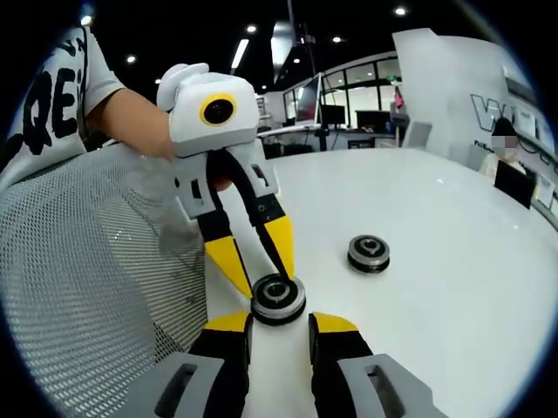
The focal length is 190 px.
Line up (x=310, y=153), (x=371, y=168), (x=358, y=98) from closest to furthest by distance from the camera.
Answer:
(x=371, y=168) < (x=310, y=153) < (x=358, y=98)

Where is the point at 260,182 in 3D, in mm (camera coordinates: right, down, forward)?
(-17, -32, 147)

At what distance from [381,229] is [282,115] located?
503.3 centimetres

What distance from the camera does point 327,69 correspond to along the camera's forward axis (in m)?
2.866

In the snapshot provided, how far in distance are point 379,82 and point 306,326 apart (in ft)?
12.213

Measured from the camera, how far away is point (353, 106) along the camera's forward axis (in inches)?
119.65

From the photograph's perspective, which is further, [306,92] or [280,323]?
[306,92]

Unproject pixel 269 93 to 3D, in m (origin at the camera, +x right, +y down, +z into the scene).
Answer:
(-0.288, -3.339, 3.953)

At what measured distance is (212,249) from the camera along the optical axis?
124mm

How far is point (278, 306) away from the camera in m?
0.120

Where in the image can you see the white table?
(436,287)

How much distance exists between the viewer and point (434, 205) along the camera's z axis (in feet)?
0.826

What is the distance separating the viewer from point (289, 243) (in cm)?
14.0

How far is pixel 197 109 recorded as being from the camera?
103 mm

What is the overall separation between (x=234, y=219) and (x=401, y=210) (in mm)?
264

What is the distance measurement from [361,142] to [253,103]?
2.078m

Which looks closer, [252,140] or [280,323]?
[280,323]

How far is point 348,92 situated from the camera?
2.985m
